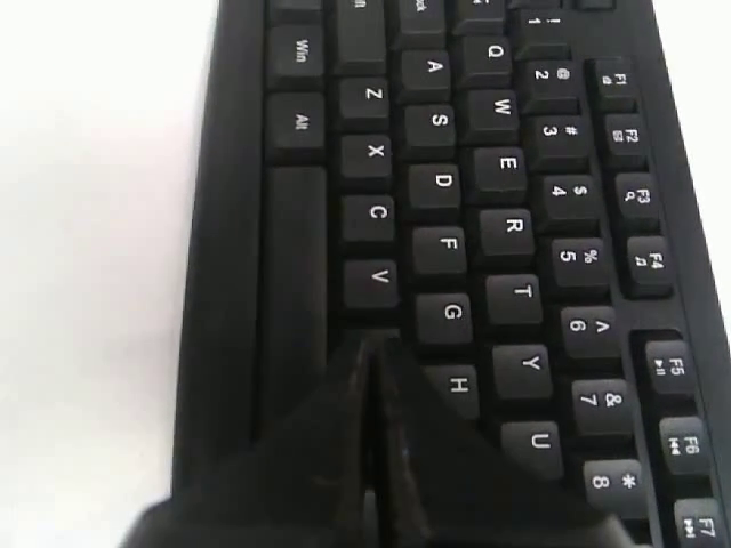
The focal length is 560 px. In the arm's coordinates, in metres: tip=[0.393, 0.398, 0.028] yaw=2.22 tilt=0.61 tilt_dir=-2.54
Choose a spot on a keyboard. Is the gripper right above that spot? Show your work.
Keyboard: at (452, 177)
Spot straight below the gripper: (365, 407)
Gap right in the picture ~ 0.024 m
Gap up in the picture ~ 0.063 m
Picture right, in the arm's axes = (cos(yaw), sin(yaw)) = (cos(2.22), sin(2.22)) = (-0.605, 0.797)
Picture up, in the arm's axes = (-sin(yaw), cos(yaw)) = (-0.797, -0.605)
Move = gap right * picture right + gap up * picture up = 0.024 * (-0.605, 0.797) + 0.063 * (-0.797, -0.605) = (-0.065, -0.019) m
Goal = tip + move = (0.393, 0.398) + (-0.065, -0.019) = (0.328, 0.379) m
Distance to move = sqrt((-0.065)**2 + (-0.019)**2) = 0.068 m
Lined up (within 0.02 m)? 0.068 >= 0.02, so no
